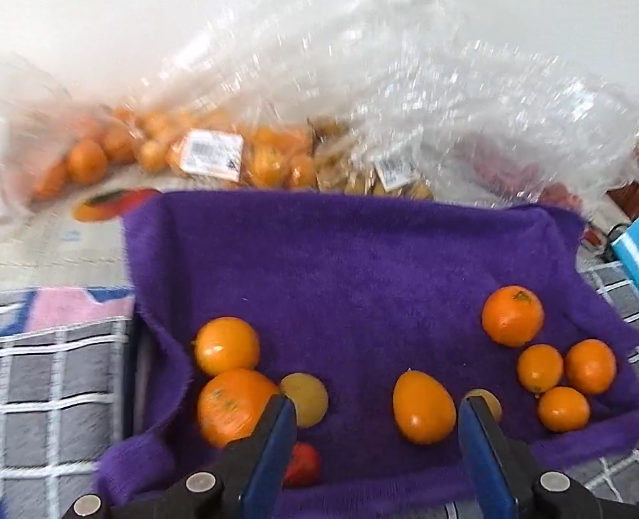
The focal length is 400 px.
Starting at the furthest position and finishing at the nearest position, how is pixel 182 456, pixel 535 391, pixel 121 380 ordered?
pixel 535 391
pixel 121 380
pixel 182 456

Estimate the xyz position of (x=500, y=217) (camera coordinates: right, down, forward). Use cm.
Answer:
(15.5, -3.9, 32.1)

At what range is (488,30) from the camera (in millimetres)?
367

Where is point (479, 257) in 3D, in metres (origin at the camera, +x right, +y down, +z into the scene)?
(0.133, -0.004, 0.316)

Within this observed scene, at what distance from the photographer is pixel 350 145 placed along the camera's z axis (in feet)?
1.085

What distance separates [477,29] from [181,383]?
436mm

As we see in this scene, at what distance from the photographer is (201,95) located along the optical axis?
31.6 centimetres

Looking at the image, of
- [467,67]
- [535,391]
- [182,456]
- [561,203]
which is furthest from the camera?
[561,203]

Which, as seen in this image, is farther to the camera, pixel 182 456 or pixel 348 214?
pixel 348 214

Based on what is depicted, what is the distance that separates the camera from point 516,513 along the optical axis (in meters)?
0.058

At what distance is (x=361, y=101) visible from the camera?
0.341m

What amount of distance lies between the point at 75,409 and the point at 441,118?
0.337m

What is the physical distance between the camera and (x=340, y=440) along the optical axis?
0.194 meters

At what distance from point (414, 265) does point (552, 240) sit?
0.133m

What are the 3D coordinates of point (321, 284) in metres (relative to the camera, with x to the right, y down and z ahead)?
(0.001, 0.017, 0.270)

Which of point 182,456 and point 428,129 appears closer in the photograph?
point 182,456

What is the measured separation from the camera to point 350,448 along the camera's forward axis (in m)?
0.191

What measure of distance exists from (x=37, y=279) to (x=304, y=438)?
8.57 inches

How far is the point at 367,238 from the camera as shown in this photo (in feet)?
1.000

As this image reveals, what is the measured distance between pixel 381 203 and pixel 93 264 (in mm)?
217

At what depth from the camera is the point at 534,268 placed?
30.9 centimetres

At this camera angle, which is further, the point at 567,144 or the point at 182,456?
the point at 567,144

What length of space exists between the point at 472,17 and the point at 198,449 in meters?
0.457
